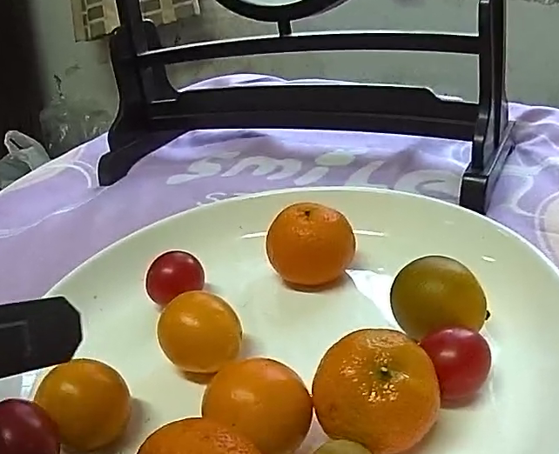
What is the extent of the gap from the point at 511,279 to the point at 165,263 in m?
0.17

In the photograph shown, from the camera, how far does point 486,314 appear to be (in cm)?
22.0

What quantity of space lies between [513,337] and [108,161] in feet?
1.38

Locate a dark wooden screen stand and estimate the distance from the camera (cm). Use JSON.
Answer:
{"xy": [305, 106], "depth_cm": 46.0}

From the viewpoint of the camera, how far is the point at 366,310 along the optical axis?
9.90 inches

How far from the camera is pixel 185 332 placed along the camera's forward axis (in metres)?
0.22

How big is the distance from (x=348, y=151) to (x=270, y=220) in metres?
0.16

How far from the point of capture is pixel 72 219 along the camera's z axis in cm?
42.0

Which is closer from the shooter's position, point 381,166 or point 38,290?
point 38,290

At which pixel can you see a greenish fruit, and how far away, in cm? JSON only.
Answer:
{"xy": [438, 297], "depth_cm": 20.8}

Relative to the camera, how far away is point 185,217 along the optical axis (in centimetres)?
32.0

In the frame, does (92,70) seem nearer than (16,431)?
No

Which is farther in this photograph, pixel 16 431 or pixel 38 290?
pixel 38 290

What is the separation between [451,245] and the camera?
26.6 cm

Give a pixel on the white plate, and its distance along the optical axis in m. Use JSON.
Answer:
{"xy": [549, 338], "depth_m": 0.190}

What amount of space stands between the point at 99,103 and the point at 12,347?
4.882 ft

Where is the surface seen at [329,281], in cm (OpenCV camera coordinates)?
(2.6, 2.8, 27.5)

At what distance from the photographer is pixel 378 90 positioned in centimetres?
42.5

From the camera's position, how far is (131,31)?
0.51 metres

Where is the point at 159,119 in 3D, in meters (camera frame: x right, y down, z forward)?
(-0.123, -0.115, 0.541)
